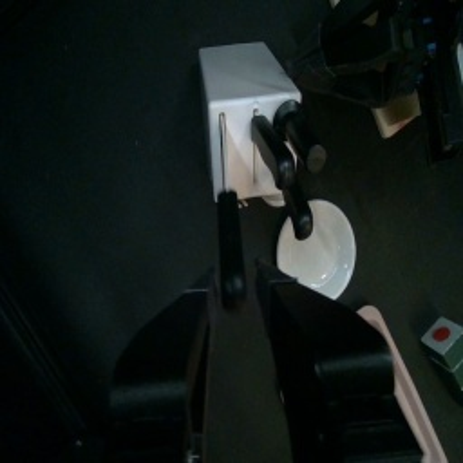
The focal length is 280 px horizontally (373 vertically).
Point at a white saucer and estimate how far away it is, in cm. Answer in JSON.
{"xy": [324, 263], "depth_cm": 33.6}
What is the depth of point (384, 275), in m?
0.34
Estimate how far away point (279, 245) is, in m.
0.33
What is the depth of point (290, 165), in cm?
17.6
